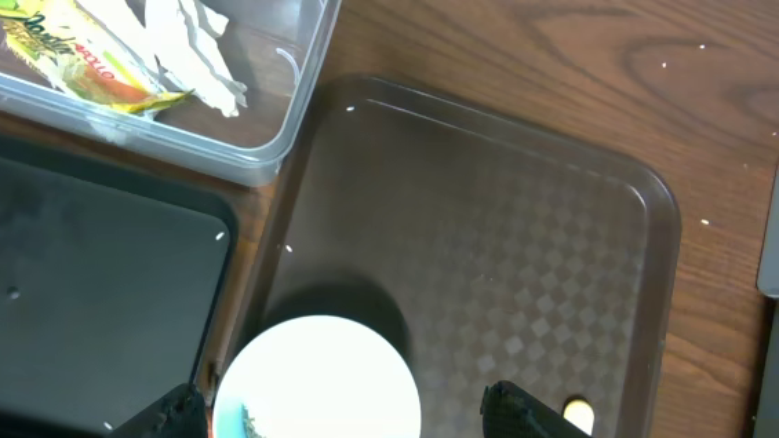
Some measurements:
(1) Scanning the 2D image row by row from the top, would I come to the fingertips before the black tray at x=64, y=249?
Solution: No
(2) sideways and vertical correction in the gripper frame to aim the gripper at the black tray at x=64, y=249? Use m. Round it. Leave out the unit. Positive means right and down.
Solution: (-0.18, 0.06)
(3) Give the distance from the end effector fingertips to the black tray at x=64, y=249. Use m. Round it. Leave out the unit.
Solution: 0.27
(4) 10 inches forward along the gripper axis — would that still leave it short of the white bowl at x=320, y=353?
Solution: No
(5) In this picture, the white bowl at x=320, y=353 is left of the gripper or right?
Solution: left
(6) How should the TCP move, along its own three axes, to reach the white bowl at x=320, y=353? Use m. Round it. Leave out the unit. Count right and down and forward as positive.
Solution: (-0.01, 0.12, 0.17)
